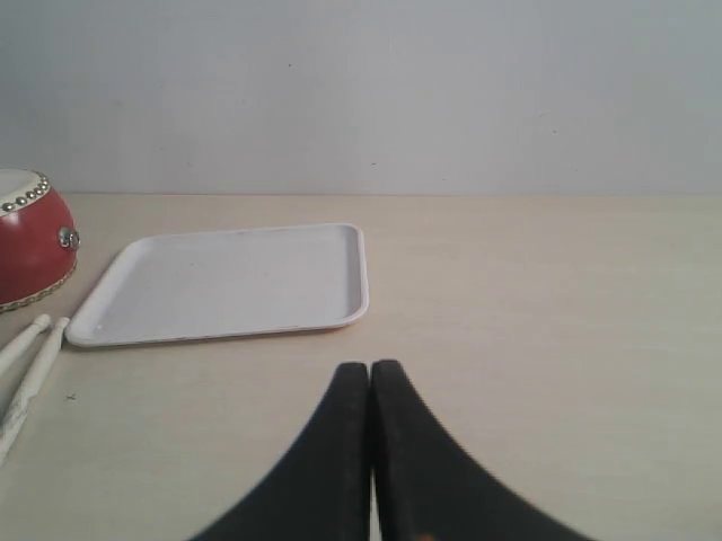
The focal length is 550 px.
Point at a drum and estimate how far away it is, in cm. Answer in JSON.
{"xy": [38, 236], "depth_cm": 52.5}
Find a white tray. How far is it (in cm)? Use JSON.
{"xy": [241, 282], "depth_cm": 55.0}
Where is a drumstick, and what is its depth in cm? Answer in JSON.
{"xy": [34, 380], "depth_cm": 44.4}
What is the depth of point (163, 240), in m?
0.641
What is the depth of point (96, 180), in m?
0.794
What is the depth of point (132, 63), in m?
0.691
